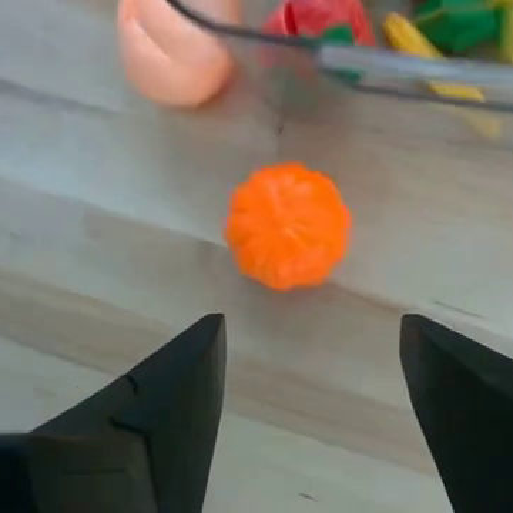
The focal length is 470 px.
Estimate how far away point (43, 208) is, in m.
0.231
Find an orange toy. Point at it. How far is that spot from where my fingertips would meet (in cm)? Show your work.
Where the fingertips would meet: pixel (327, 335), depth ~ 10.9 cm
Orange toy: pixel (288, 221), depth ~ 17.7 cm
Forward = object depth - fingertip depth = 17.7 - 10.9 = 6.8 cm
Right of the fingertips ~ -0.8 cm
Down from the fingertips ~ -3.2 cm
Total distance = sqrt(forward**2 + right**2 + down**2) = sqrt(6.8**2 + (-0.8)**2 + (-3.2)**2) = 7.6 cm
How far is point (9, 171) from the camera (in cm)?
23.4
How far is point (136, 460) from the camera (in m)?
0.053
